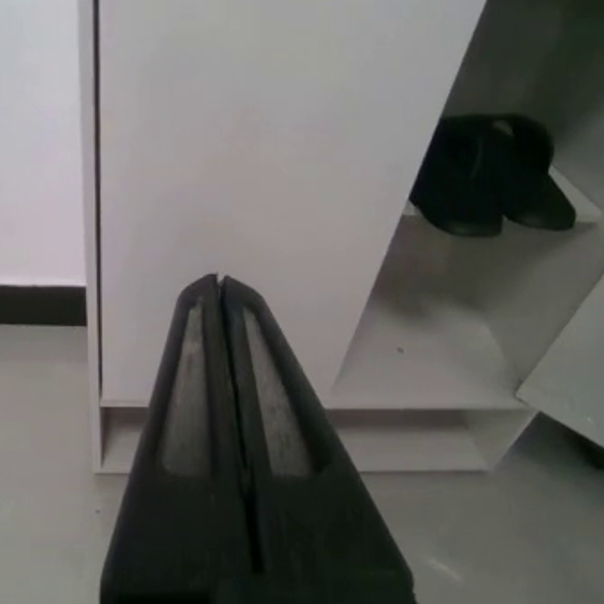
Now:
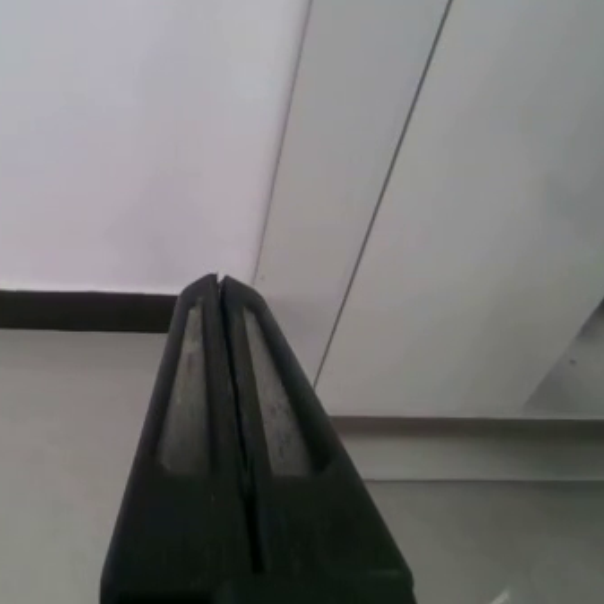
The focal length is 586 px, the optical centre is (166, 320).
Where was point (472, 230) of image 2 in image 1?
[193, 207]
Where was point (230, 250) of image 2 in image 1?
[61, 237]
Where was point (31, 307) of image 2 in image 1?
out of view
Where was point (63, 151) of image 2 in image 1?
out of view
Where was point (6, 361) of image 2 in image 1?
out of view
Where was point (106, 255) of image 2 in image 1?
out of view
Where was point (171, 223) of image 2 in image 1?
out of view
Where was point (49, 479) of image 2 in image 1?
out of view
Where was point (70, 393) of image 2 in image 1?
out of view
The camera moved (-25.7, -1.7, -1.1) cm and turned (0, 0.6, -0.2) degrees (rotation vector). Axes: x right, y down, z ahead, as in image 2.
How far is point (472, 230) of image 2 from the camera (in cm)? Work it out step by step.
In image 1: (193, 207)
Lens distortion: small
Corrected for the turn = (193, 207) rotated by (0, -0.6, 0.2) degrees = (187, 207)
Parallax in x = 187 - 472 = -285 px
Pixels from centre = 187 - 166 = 21 px
Depth = (focal length * move right - pixels from centre * move ahead) / parallax = (586 * (-25.7) - 21 * (-1.1)) / (-285) = (-15060.2 - (-23.1)) / (-285) = -15037.1 / (-285) = 52.8 cm
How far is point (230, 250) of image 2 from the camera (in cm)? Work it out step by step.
In image 1: (61, 237)
Lens distortion: small
Corrected for the turn = (61, 237) rotated by (0, -0.6, 0.2) degrees = (55, 236)
Parallax in x = 55 - 230 = -175 px
Pixels from centre = 55 - 166 = -111 px
Depth = (focal length * move right - pixels from centre * move ahead) / parallax = (586 * (-25.7) - (-111) * (-1.1)) / (-175) = (-15060.2 - 122.1) / (-175) = -15182.3 / (-175) = 86.8 cm
